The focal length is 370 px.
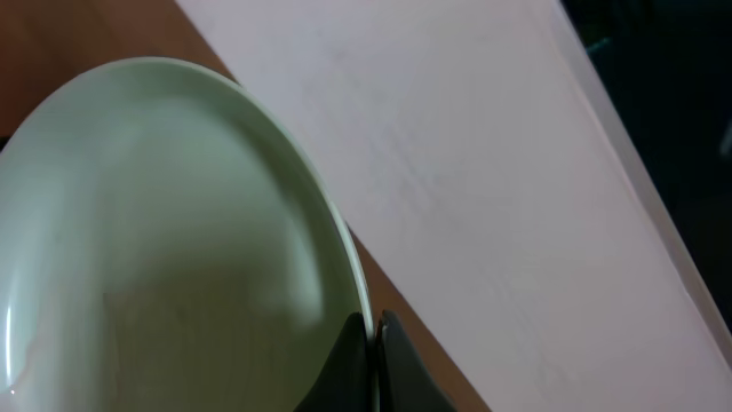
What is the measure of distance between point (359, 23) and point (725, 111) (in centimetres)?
42.5

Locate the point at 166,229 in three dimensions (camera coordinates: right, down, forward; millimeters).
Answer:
(-70, 9, 132)

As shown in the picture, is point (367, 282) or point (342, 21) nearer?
point (342, 21)

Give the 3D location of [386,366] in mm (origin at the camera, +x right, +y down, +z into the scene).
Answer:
(4, 29, 67)

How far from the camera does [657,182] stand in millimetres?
460

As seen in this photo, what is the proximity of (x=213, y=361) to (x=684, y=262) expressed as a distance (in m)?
0.59

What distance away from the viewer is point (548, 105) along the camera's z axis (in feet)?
1.38

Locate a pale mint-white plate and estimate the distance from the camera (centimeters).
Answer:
(172,242), 13.1 centimeters

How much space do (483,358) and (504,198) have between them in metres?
0.30

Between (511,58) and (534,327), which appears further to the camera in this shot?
(534,327)

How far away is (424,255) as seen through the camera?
0.55m

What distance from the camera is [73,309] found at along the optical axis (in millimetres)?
139

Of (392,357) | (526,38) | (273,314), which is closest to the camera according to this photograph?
(392,357)

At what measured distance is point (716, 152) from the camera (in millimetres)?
433

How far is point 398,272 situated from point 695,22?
462 millimetres

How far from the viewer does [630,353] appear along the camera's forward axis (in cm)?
53.6

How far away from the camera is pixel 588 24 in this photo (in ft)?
1.33

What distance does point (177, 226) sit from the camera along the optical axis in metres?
0.13
